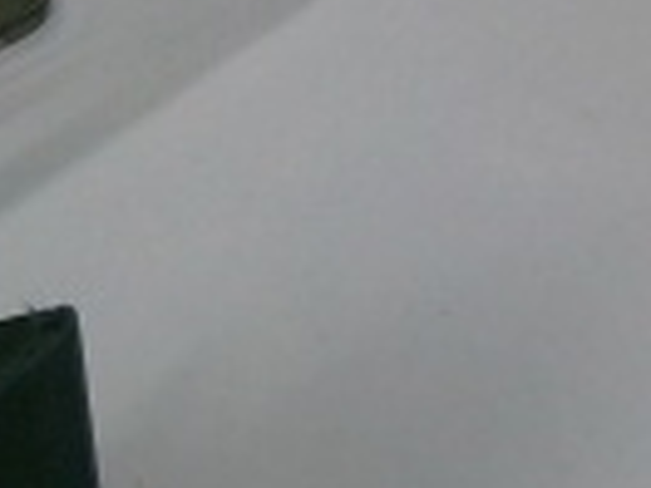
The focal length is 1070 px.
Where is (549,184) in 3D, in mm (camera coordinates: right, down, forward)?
(38, -10, 177)

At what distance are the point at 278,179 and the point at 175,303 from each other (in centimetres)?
2.9

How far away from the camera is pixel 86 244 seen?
17.5 centimetres

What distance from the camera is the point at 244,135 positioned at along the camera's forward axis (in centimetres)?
18.8

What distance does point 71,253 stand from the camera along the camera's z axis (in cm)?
17.4

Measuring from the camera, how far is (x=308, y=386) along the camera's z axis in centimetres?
15.4

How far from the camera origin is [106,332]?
0.535 feet

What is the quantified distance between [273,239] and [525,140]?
0.047 metres

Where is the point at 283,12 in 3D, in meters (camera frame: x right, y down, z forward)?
(-0.007, -0.044, 0.210)

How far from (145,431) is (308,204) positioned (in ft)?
0.152

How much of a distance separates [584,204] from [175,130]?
7.1 centimetres

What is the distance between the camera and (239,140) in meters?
0.188

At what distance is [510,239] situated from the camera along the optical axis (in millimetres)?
169

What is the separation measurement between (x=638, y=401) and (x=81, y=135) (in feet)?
0.338

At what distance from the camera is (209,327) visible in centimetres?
16.2

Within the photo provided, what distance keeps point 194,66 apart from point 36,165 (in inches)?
1.32

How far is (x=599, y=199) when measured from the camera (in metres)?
0.174

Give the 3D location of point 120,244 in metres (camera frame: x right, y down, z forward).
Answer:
(-0.031, 0.000, 0.174)
